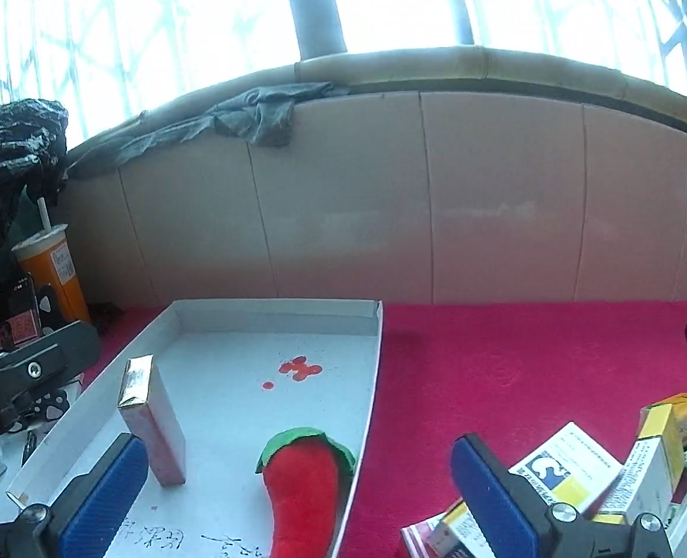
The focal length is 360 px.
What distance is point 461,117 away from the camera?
35.3 cm

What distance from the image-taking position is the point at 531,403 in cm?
27.1

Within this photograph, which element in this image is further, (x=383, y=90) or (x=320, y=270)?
(x=320, y=270)

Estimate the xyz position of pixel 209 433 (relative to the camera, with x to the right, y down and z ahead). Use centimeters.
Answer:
(-11.0, 12.7, 26.6)

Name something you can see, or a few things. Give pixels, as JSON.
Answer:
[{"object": "tray", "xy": [365, 402]}, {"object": "loose boxes", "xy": [591, 496]}]

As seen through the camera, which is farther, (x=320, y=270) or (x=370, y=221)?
(x=320, y=270)

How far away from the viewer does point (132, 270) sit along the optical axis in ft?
1.577

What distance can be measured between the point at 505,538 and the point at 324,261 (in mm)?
389

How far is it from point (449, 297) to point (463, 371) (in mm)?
134

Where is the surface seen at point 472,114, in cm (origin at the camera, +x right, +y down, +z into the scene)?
(14.3, -18.1, 34.9)

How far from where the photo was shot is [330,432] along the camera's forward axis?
0.264m

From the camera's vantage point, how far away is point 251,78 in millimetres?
380

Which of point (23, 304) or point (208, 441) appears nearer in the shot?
point (208, 441)

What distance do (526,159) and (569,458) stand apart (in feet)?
1.035

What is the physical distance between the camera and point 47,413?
0.846 ft

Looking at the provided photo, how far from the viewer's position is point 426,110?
0.355 m

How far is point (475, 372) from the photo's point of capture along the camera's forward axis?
31.8 centimetres

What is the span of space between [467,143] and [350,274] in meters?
0.209
